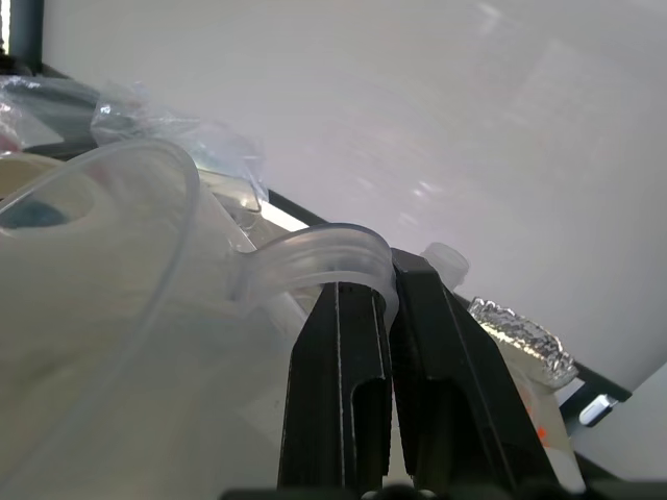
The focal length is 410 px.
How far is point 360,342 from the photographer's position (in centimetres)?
6.4

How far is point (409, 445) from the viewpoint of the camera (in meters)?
0.068

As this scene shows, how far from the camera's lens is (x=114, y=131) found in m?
0.556

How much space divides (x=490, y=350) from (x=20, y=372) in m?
0.159

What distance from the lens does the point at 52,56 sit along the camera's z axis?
799 mm

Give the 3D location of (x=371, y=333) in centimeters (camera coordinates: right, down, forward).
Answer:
(0.7, 1.3, 6.6)

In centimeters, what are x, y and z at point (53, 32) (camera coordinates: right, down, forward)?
(-53.6, -42.4, 77.9)

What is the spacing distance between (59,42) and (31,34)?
0.069 meters

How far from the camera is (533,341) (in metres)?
0.573

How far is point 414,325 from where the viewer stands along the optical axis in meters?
0.067

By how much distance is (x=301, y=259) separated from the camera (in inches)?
3.21

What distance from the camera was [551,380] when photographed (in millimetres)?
525

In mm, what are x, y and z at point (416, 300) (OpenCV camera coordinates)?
(15, 9, 72)

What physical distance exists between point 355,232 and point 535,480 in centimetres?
6.1

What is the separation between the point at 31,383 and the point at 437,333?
5.87 inches

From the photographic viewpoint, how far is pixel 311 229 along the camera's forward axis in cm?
8.6

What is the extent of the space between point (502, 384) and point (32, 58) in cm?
106.4
